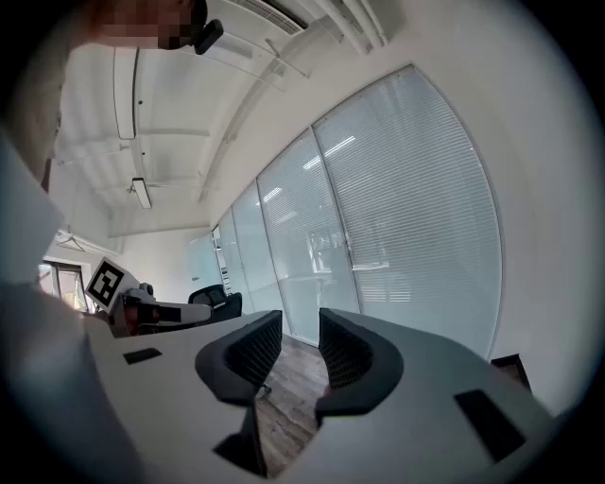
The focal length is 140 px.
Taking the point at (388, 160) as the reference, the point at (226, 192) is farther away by six feet.
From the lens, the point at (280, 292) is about six feet away.
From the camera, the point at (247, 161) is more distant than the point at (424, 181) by five feet.
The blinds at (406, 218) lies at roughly three feet from the camera.
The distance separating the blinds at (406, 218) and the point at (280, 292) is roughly six feet.
